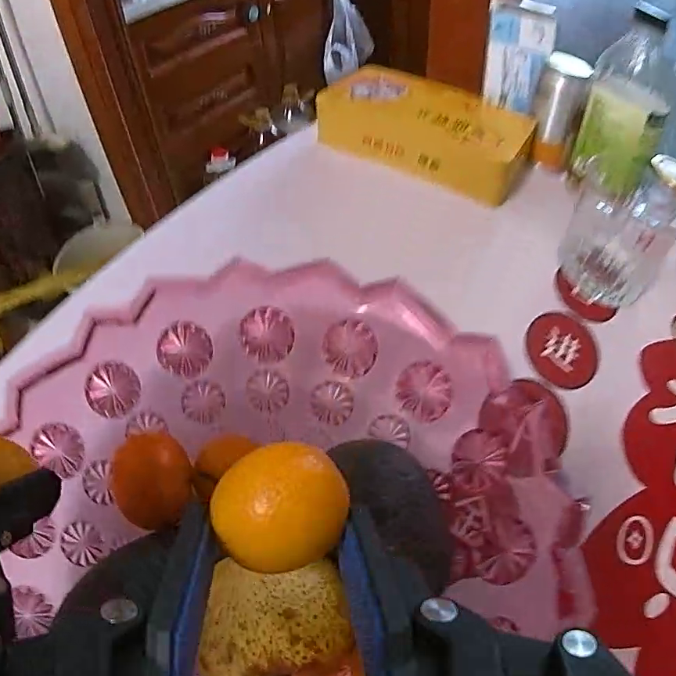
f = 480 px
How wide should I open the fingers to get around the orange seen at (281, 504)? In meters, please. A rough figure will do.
0.03 meters.
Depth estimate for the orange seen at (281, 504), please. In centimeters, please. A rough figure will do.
10 centimeters.
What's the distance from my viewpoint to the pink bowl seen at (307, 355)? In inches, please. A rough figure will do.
10 inches.
